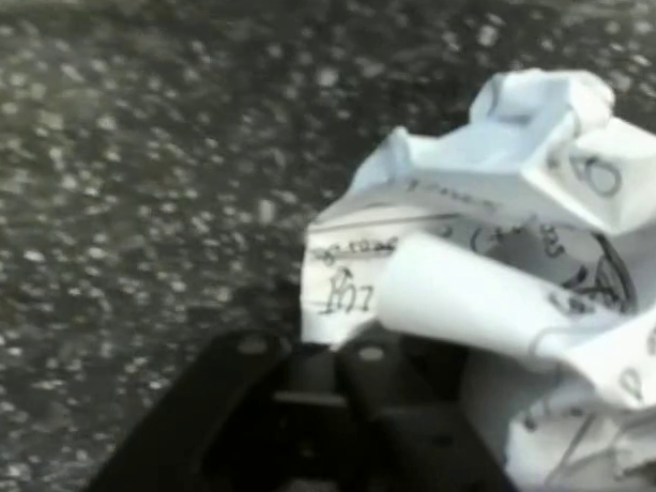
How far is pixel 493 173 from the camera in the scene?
12.2cm

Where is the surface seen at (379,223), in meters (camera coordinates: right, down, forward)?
(0.009, -0.004, 0.135)

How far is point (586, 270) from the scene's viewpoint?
12.3cm

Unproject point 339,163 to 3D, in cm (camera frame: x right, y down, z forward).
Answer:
(0.2, -1.6, 15.2)

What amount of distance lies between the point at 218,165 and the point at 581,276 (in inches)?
2.78

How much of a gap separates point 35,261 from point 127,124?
0.035 meters

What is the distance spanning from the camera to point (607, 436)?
0.361 feet

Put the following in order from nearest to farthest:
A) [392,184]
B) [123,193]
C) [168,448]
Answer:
[168,448] < [392,184] < [123,193]

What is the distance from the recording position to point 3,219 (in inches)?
6.15

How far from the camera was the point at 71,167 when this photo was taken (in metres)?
0.152

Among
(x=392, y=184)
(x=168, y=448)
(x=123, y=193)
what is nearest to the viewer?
(x=168, y=448)

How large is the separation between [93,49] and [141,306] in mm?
52

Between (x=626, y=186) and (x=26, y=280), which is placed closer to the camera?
(x=626, y=186)

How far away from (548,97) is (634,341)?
0.042 m

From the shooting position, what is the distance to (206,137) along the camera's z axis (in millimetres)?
150

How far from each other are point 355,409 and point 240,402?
16mm

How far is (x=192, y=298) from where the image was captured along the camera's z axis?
163 mm

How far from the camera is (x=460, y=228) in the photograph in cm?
13.2

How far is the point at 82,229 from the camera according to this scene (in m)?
0.157

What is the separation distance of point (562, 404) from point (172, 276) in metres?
0.083

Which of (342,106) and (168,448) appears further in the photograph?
(342,106)

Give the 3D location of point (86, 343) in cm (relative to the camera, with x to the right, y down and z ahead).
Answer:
(-5.0, 2.0, 16.6)

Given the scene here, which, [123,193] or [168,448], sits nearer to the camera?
[168,448]
